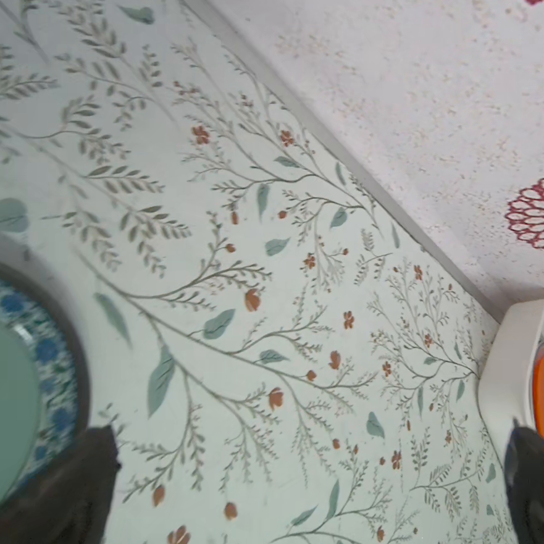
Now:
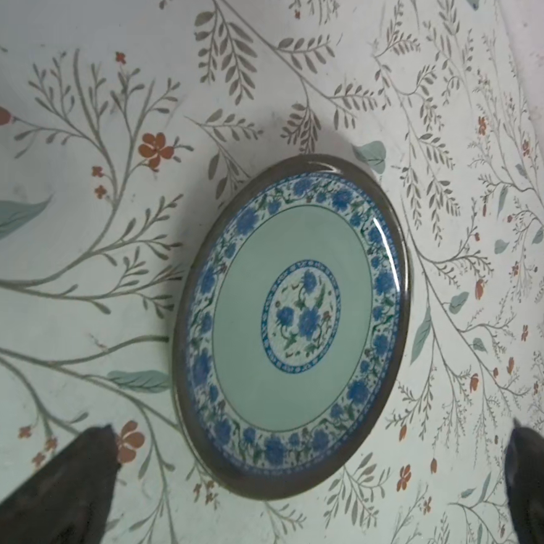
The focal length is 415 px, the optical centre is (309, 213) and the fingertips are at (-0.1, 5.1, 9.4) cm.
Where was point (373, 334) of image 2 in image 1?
[47, 412]
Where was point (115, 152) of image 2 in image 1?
out of view
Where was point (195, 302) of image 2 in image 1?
out of view
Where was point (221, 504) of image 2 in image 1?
out of view
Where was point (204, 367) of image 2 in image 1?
out of view
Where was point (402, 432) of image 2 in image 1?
[158, 495]
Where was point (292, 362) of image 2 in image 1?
out of view
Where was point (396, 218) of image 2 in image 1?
[44, 275]
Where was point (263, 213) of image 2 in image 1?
out of view
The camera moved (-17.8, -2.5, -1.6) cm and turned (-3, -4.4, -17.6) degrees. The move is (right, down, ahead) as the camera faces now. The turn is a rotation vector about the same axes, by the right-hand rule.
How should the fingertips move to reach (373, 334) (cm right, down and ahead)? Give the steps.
Match in image 1: (47, 412)
Lens distortion: small
With the camera's turn undone = (47, 412) rotated by (3, 4.4, 17.6) degrees = (53, 300)
Disparity in x = 53 − 373 = -320 px
Pixels from centre = 53 − 309 = -256 px
Depth = (focal length × move right − pixels from centre × move ahead) / disparity = (415 × (-17.8) − (-256) × (-1.6)) / (-320) = (-7387 − 409.6) / (-320) = -7796.6 / (-320) = 24.4 cm
Right of the camera ≈ 3.8 cm
Down from the camera ≈ 6.7 cm
Offset = (right, down, depth) − fingertips = (3.8, 6.7, 24.4) − (-0.1, 5.1, 9.4) = (3.9, 1.6, 15.0) cm
Would closing now pinch that exact spot? no
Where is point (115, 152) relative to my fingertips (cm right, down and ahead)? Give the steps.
Match in image 1: out of view, so can't triangulate
Estimated depth ≈ 15.2 cm
Right of the camera = (x − centre x) × depth / focal length = (115 − 309) × 15.2 / 415 = -7.1 cm
Down from the camera = (y − centre y) × depth / focal length = (152 − 213) × 15.2 / 415 = -2.2 cm
Offset = (right, down, depth) − fingertips = (-7.1, -2.2, 15.2) − (-0.1, 5.1, 9.4) = (-7.0, -7.3, 5.8) cm
Would closing now pinch that exact spot? no
